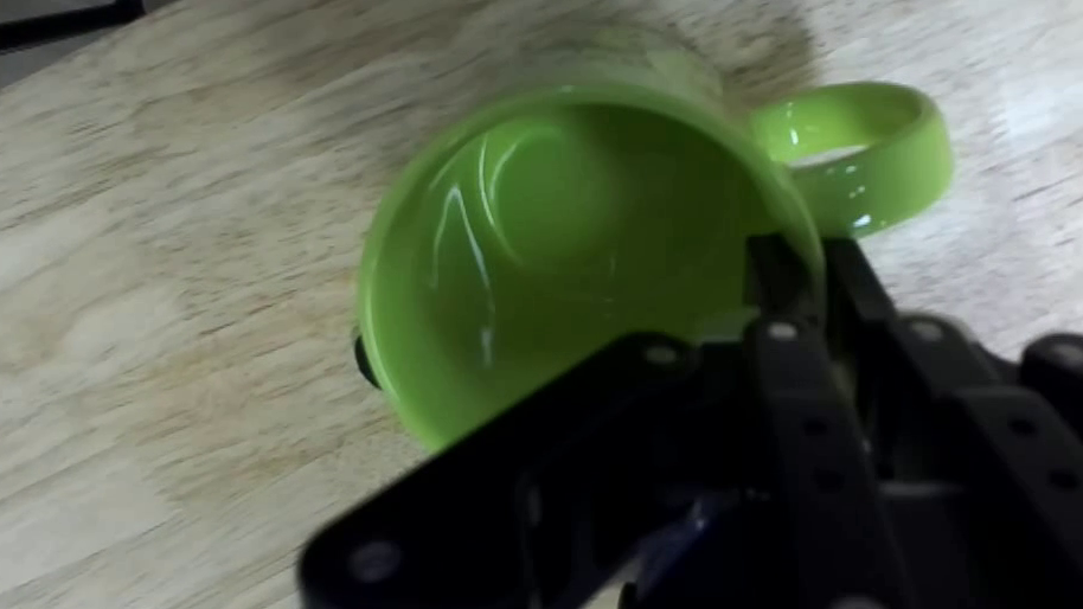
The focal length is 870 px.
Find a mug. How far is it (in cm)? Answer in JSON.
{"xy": [564, 224], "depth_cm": 24.4}
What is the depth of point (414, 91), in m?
0.243
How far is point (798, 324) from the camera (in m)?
0.131
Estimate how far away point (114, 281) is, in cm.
25.9
